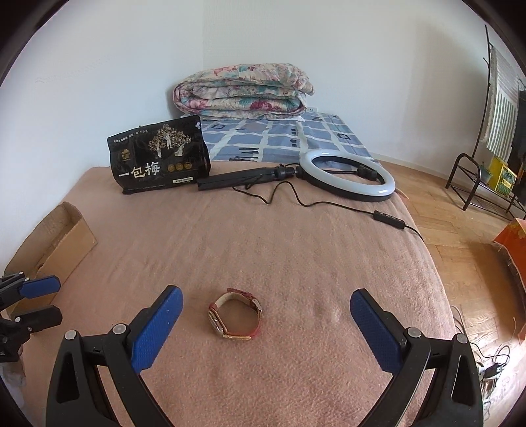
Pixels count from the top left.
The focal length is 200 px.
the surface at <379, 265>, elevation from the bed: 0.000 m.
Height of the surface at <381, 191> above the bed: 0.025 m.
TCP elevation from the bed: 0.105 m.
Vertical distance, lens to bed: 0.219 m.
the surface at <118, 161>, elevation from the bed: 0.090 m.
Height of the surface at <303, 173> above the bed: 0.015 m.
